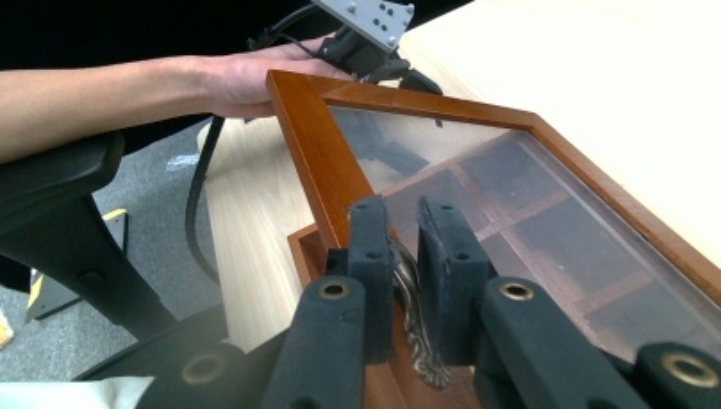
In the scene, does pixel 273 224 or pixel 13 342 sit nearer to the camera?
pixel 273 224

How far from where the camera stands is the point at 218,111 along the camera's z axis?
0.35 m

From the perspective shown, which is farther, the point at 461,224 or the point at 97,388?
the point at 97,388

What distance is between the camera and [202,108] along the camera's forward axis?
344 mm

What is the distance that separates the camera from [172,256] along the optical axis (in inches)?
51.88

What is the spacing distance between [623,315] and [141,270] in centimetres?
143.1

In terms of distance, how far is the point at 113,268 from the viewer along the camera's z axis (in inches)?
17.12

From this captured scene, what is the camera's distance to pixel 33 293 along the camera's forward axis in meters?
1.35

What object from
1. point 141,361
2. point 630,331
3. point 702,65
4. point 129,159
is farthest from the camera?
point 129,159

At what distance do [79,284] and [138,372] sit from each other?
0.13 m

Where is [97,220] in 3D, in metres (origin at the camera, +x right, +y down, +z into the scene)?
(-0.264, 0.016, 0.391)

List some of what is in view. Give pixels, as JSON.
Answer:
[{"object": "glass lid", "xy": [525, 224]}]

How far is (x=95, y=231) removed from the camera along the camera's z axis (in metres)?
0.40

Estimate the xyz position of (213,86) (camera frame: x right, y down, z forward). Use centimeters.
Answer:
(-12.1, -9.7, 32.1)

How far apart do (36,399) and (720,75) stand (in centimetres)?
64.8

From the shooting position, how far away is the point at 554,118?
0.35 metres

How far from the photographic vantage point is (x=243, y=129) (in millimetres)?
460

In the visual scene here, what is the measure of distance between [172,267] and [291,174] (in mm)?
1081
